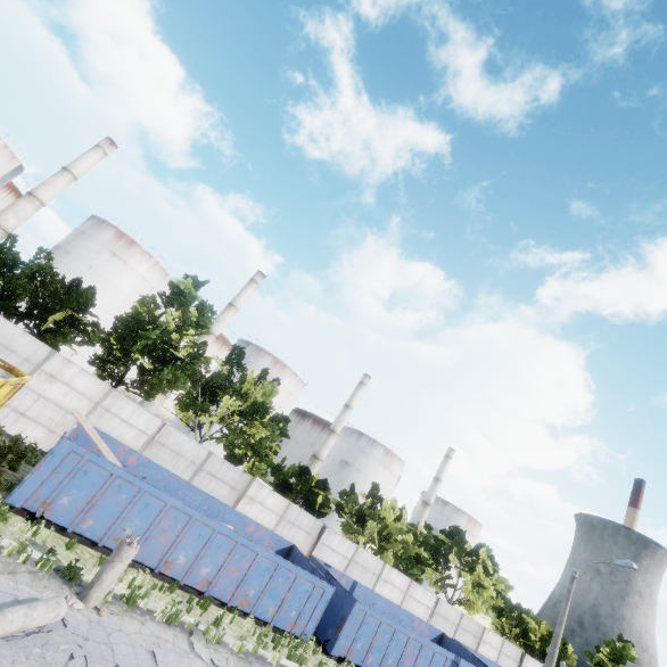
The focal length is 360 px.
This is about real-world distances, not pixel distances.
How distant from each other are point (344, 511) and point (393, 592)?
21.6 feet

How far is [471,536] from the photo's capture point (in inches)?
2723

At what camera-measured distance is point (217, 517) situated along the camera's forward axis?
17.1 meters

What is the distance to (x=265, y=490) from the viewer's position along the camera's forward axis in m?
21.0

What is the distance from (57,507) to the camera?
11008 mm

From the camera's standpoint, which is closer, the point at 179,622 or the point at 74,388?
the point at 179,622

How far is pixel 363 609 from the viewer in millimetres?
15578

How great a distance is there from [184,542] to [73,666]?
5.65 metres

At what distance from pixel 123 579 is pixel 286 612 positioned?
651 cm

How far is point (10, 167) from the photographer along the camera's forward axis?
1766 inches

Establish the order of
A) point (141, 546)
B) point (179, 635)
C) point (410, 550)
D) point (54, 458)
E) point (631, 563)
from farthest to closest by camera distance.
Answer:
point (410, 550)
point (631, 563)
point (141, 546)
point (54, 458)
point (179, 635)

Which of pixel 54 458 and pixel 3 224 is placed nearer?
pixel 54 458

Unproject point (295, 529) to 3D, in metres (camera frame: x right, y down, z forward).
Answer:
(-2.25, 11.73, 21.71)

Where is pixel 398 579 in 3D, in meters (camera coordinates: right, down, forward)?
(4.55, 17.10, 24.98)

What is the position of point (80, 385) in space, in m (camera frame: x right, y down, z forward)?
(-11.74, 2.44, 17.30)

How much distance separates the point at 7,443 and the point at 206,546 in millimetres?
9538

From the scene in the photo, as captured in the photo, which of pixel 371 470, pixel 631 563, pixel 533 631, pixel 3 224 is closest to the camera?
pixel 631 563

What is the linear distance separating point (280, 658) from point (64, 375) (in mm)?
14605

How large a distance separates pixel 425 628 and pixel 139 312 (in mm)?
25632

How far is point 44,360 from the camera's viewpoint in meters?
16.7

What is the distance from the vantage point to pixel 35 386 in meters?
16.5

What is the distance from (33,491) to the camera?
10.7 m

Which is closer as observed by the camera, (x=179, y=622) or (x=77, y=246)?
(x=179, y=622)
